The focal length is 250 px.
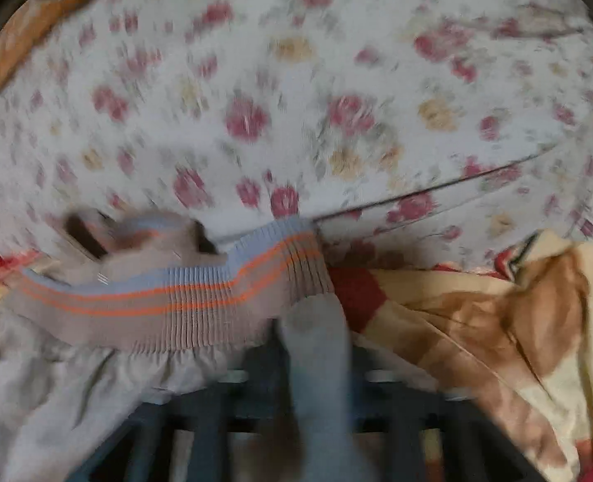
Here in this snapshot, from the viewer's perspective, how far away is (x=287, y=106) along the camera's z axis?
140mm

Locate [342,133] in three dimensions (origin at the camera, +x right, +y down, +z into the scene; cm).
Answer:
(2.7, -6.4, 14.0)

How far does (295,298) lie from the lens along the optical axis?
118 millimetres

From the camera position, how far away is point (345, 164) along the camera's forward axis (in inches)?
5.72

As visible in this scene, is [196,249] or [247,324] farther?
[196,249]

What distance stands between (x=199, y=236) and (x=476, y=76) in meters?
0.232

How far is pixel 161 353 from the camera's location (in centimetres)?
12.7

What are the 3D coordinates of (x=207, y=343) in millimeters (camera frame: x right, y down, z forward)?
(-51, 57, 129)

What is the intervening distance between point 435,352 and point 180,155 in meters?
0.208

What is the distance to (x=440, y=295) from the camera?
0.164 m

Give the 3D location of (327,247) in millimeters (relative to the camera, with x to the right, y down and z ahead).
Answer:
(21, 4, 169)

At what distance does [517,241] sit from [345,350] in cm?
17.2

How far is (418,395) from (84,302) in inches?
8.63

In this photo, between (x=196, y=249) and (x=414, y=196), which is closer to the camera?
(x=414, y=196)

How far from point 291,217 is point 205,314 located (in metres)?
0.078

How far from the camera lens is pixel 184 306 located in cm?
13.5

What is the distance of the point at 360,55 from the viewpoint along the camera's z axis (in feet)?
0.420

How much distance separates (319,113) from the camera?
139mm

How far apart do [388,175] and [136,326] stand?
0.600 feet

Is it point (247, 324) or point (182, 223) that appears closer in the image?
point (247, 324)

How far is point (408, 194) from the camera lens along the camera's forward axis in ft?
0.478
